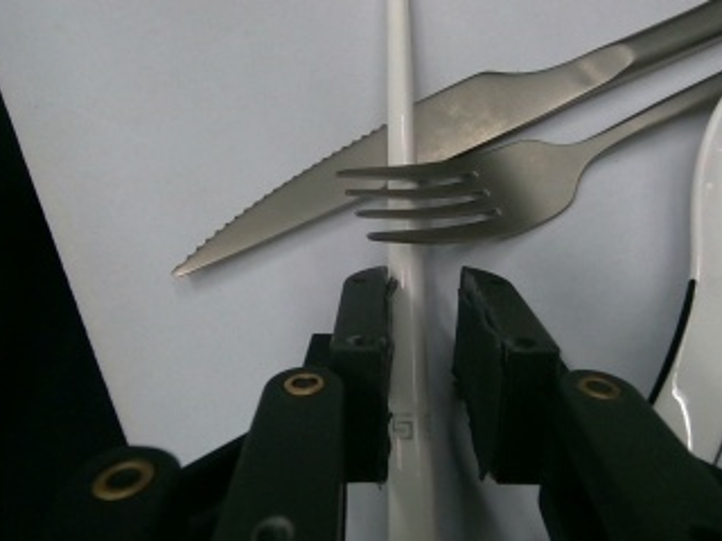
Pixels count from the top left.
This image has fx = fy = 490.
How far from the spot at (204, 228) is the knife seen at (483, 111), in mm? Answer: Around 80 mm.
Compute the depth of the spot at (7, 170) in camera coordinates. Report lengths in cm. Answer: Around 20.5 cm.
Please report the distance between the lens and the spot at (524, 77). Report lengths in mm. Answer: Around 132 mm.
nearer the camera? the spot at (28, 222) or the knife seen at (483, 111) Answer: The knife seen at (483, 111).
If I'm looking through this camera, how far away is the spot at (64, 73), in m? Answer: Around 0.152 m.
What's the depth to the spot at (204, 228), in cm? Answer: Around 12.8 cm.
